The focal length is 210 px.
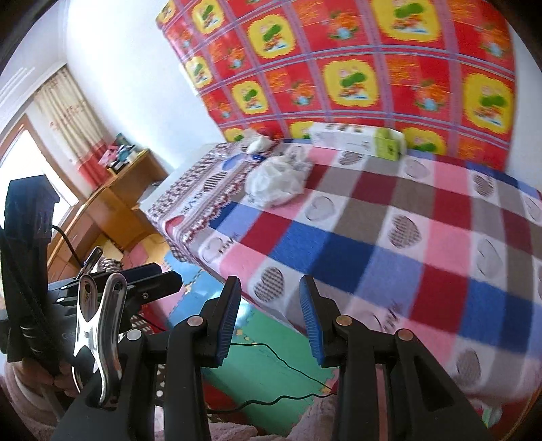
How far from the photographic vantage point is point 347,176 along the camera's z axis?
37.4cm

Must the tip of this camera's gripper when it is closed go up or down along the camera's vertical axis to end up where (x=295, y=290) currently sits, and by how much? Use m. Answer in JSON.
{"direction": "down", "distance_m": 0.046}

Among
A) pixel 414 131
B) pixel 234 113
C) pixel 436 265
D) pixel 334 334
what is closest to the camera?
pixel 334 334

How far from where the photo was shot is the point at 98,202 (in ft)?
5.091

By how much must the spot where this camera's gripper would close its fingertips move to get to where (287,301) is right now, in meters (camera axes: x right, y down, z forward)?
(0.021, 0.060, 0.135)

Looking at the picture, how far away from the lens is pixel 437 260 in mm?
207

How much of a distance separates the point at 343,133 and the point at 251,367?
41.71 inches

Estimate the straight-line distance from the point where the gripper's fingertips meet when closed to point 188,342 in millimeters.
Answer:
73

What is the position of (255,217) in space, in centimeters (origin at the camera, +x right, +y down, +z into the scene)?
(-3.0, -2.0, 39.6)

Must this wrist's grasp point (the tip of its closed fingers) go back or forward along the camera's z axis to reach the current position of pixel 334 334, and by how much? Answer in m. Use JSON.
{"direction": "back", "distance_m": 0.056}

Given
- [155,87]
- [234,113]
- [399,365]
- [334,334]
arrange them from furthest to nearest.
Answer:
[155,87] > [234,113] > [334,334] > [399,365]

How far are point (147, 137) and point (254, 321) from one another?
4.569 feet

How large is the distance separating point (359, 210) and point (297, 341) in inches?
32.24

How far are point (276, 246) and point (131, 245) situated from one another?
2.402m

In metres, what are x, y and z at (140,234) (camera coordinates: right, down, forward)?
(-1.472, 0.072, 2.029)

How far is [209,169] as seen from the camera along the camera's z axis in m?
0.632

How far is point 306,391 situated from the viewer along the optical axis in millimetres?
718

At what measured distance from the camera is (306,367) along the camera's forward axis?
79.6cm

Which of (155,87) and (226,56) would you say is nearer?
(226,56)

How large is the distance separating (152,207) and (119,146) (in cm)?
153.6

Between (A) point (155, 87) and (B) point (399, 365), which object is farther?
(A) point (155, 87)

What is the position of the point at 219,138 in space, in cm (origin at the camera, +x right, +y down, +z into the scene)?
(-20.5, -35.5, 76.2)

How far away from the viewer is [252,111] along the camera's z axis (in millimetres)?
547

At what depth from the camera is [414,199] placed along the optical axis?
0.914ft

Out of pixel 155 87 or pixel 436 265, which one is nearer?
pixel 436 265

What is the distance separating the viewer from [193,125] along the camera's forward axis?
0.782 metres

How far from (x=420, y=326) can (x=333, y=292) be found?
0.398 ft
